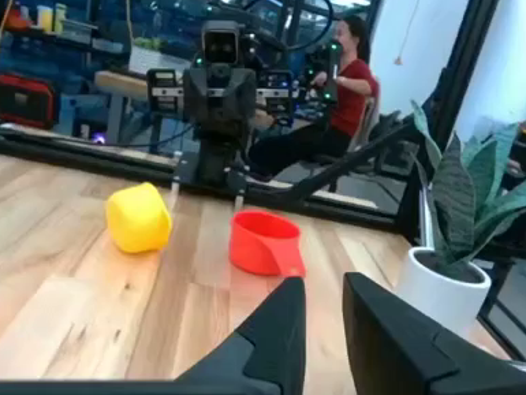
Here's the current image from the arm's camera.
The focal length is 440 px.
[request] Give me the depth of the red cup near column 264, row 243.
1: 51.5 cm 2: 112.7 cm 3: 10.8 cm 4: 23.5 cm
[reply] 1
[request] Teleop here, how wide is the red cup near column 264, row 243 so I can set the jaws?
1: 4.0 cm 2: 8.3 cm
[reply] 2
